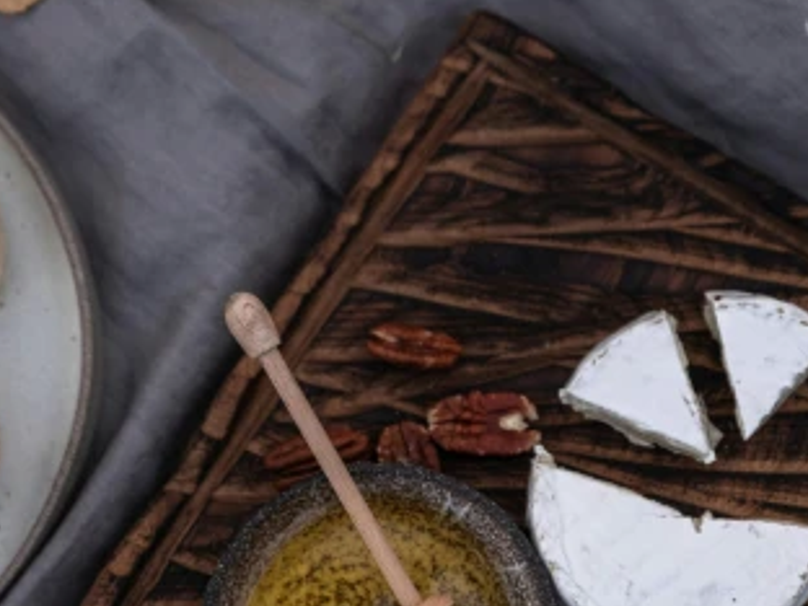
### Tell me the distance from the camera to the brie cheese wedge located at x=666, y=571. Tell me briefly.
Depth: 94.9 centimetres.

